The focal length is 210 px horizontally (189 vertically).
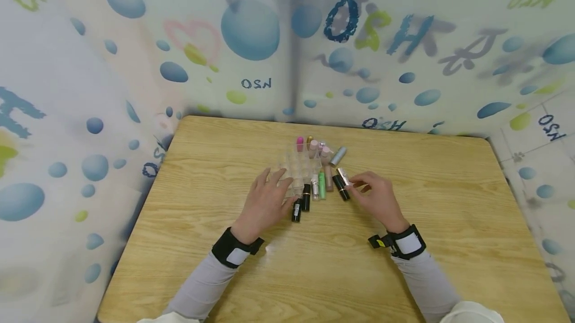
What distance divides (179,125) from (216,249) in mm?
464

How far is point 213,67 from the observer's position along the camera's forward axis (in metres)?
0.525

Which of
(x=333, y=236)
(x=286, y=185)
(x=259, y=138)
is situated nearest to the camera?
(x=286, y=185)

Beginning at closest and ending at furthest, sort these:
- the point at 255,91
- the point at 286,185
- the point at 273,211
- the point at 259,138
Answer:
1. the point at 273,211
2. the point at 286,185
3. the point at 255,91
4. the point at 259,138

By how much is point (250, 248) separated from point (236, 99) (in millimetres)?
449

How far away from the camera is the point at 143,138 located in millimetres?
518

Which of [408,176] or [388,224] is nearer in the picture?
[388,224]

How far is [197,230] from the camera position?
20.21 inches

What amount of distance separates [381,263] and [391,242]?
9.3 cm

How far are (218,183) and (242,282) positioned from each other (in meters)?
0.273

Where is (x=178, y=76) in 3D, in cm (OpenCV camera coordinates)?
(-30.3, -25.0, 56.8)

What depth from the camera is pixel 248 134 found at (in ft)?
2.173

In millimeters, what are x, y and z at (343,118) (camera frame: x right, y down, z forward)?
(162, -147, 669)

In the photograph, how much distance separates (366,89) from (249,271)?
1.865 feet

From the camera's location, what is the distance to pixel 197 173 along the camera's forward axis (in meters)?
0.598

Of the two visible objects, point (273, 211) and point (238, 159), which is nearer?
point (273, 211)

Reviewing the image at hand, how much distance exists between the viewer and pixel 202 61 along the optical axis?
51.4 cm

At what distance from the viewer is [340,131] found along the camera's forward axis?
2.233ft

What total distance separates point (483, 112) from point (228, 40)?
66.3cm

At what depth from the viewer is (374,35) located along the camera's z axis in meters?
0.425

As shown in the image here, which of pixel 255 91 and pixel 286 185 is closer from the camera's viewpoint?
pixel 286 185

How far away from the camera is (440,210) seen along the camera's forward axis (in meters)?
0.571

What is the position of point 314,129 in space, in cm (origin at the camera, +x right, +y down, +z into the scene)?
(7.4, -11.5, 69.1)
